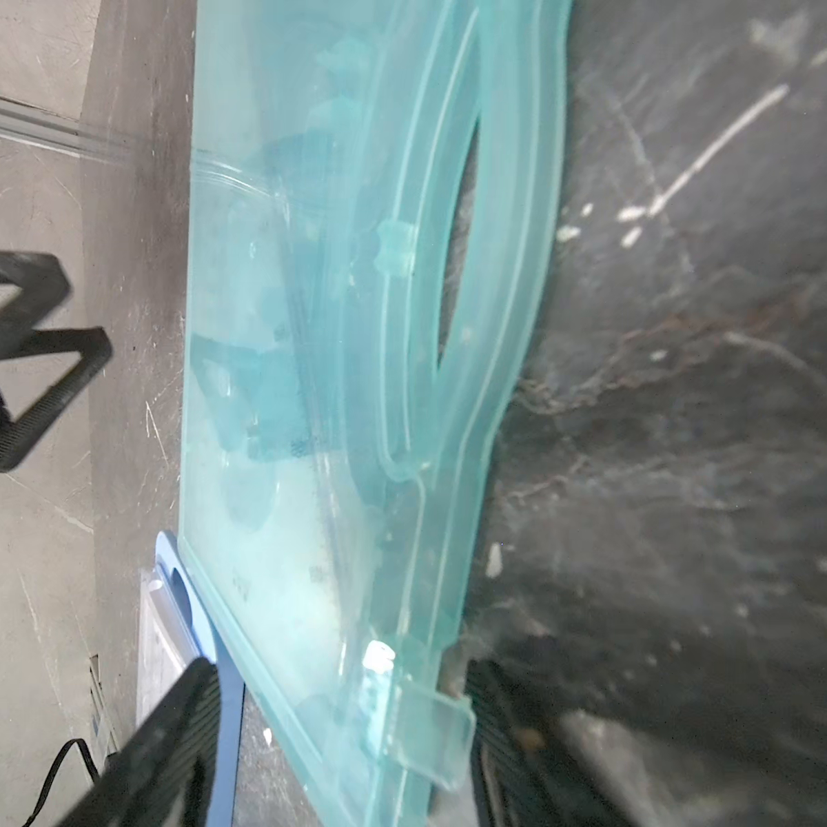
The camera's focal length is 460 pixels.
camera depth of the lid - 13.1cm
L/R offset to the lid - 0.3cm right
